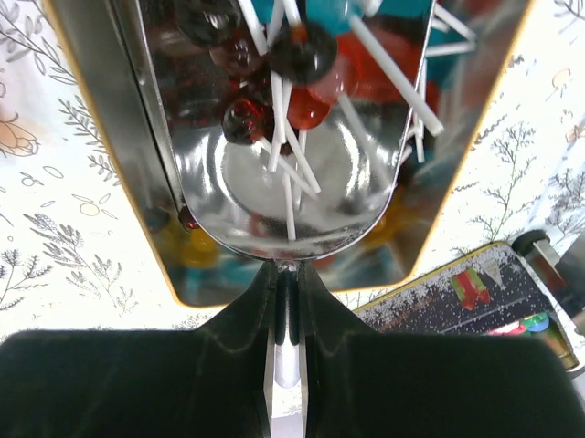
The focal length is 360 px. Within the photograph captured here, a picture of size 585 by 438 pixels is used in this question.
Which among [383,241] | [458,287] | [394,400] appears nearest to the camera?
[394,400]

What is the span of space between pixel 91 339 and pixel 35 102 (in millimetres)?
146

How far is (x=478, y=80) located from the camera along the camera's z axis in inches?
4.47

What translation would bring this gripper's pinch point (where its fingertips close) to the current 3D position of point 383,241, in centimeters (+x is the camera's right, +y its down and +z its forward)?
(5.2, -0.9, 5.0)

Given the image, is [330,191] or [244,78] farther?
[330,191]

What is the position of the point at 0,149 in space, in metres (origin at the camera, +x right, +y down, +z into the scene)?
(-0.124, -0.032, 0.151)

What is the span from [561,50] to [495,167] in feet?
0.208

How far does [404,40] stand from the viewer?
0.082 meters

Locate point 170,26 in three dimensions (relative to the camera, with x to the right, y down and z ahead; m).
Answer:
(-0.028, -0.045, 0.081)

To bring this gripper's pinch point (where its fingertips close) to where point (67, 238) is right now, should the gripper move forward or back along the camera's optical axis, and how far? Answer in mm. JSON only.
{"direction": "forward", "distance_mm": 44}

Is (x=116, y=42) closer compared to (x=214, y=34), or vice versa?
(x=214, y=34)

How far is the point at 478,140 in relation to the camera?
18.5 centimetres

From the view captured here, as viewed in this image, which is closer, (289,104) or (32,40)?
(289,104)

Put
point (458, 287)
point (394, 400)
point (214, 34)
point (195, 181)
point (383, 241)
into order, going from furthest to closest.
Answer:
1. point (458, 287)
2. point (383, 241)
3. point (195, 181)
4. point (214, 34)
5. point (394, 400)

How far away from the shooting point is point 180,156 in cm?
9.9

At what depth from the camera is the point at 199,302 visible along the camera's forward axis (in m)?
0.169

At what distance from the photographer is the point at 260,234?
11.6 centimetres

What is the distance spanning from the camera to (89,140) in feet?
0.505

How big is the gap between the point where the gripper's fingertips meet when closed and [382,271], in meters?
0.060

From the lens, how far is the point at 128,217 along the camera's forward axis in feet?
0.620

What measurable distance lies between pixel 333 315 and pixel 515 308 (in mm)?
190

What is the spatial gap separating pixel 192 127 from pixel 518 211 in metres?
0.222

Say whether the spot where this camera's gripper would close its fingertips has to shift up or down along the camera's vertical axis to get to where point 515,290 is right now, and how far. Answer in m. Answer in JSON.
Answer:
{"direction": "down", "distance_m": 0.024}

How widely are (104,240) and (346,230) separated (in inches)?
5.85

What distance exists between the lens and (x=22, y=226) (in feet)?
0.601

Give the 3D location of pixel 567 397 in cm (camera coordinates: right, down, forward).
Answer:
(2.4, 1.5, 3.1)

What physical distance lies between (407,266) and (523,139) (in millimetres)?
94
